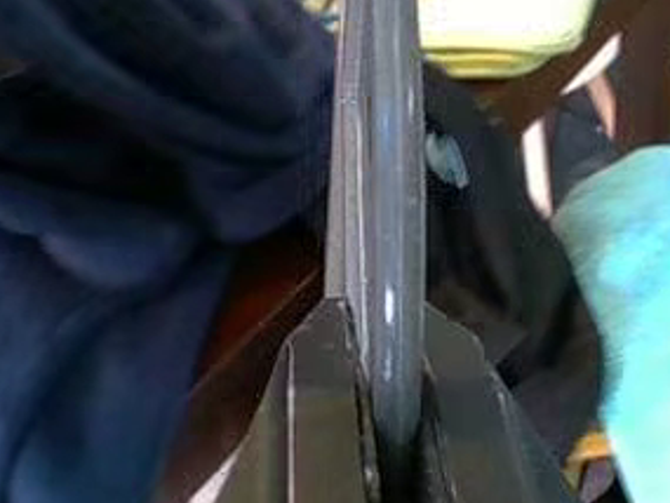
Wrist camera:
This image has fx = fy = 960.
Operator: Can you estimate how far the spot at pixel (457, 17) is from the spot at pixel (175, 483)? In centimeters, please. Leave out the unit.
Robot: 34.9
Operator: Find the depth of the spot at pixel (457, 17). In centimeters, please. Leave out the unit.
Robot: 59.5
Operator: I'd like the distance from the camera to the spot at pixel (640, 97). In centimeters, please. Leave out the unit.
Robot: 80.8
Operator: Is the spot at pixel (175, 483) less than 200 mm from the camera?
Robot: nope
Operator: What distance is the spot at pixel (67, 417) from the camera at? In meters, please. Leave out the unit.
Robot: 0.359
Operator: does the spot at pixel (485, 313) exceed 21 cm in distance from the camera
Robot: yep
